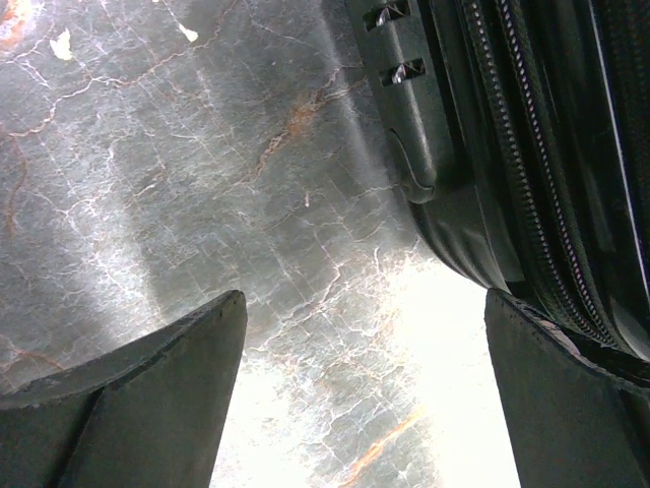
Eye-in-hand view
In this image, the depth of point (423, 43) is roughly 131 millimeters.
In this image, the depth of point (73, 126) is roughly 187 millimeters.
In this image, the depth of point (216, 268) is roughly 206 millimeters.
In this image, the depth of point (109, 44) is roughly 185 millimeters.
